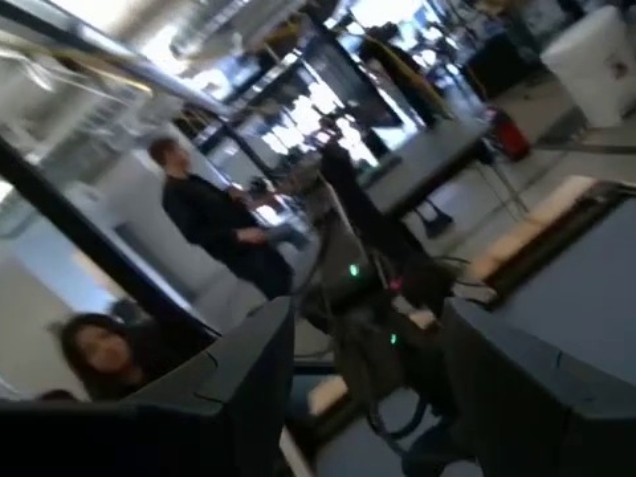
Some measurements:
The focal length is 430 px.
the spot at pixel (429, 376) compared to the spot at pixel (282, 97), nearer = spot at pixel (429, 376)
camera-nearest of the spot at pixel (422, 350) and the spot at pixel (632, 194) = spot at pixel (422, 350)
real distance the spot at pixel (429, 376) to the spot at pixel (422, 350) (millimeters) = 27
the spot at pixel (366, 330) depth value (millimeters) = 379
measured distance the spot at pixel (282, 97) to the spot at pixel (632, 194) (millimeters) = 4690
the spot at pixel (330, 232) camera depth (millimeters) = 515
camera depth of the spot at pixel (567, 216) (millimeters) = 794
3D distance between the spot at pixel (567, 216) and the spot at pixel (330, 232) (millimeters) = 536
